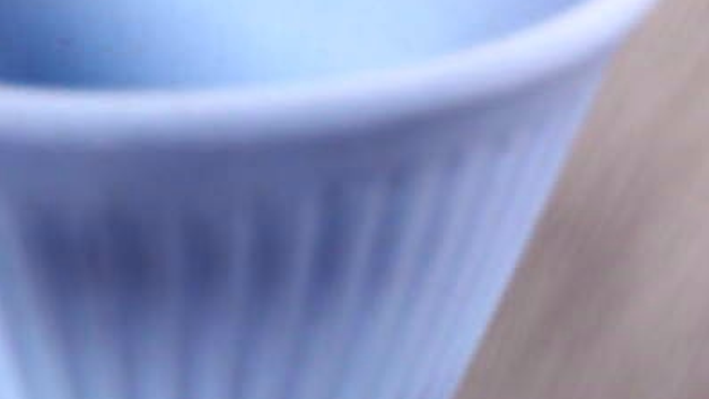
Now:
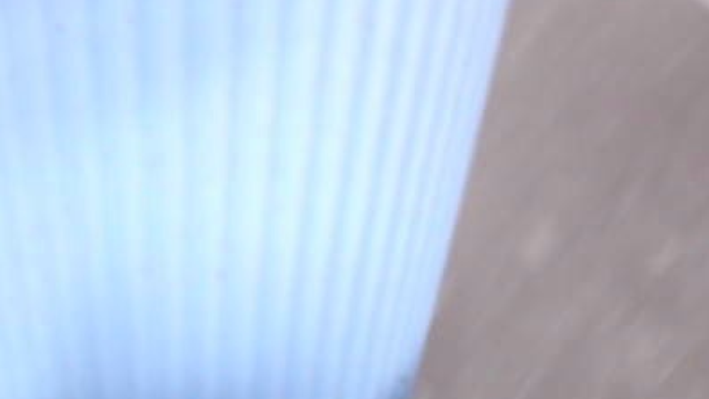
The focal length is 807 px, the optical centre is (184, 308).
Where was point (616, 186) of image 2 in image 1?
out of view
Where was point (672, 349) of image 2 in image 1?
out of view
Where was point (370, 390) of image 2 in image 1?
moved
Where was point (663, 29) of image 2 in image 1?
out of view
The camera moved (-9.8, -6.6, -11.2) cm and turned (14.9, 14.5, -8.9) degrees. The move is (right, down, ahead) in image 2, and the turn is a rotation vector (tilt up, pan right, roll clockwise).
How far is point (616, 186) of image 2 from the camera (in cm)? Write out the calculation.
Match in image 1: out of view, so can't triangulate
Estimated depth ≈ 50.5 cm
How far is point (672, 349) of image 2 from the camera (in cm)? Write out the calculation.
Match in image 1: out of view, so can't triangulate
Estimated depth ≈ 45.4 cm
